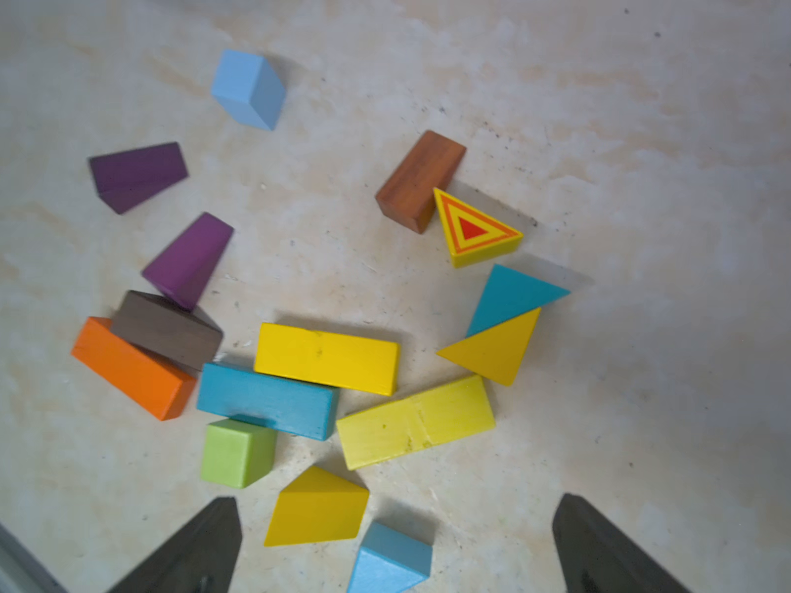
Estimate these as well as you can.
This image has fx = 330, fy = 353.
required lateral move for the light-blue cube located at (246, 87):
Left.
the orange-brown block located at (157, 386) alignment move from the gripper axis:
Left 16.2 centimetres, then down 4.9 centimetres.
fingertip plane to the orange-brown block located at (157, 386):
11.3 centimetres.
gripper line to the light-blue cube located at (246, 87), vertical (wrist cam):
Up 11.4 centimetres.
